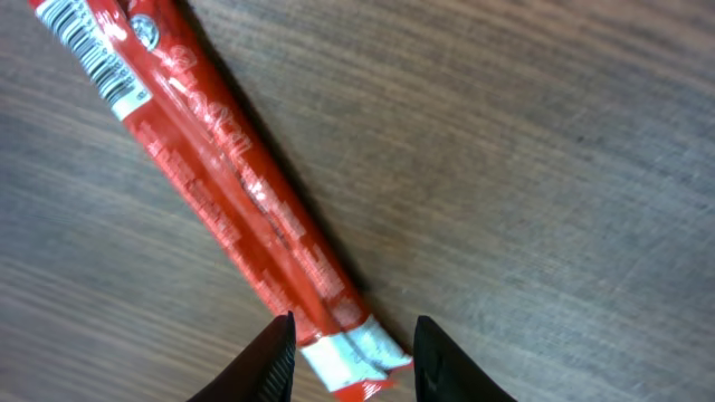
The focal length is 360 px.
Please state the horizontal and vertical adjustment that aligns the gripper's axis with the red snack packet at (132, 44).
The gripper should go 5.5 centimetres to the left and 6.9 centimetres up.
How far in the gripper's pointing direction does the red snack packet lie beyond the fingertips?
I'd say 2.5 centimetres.
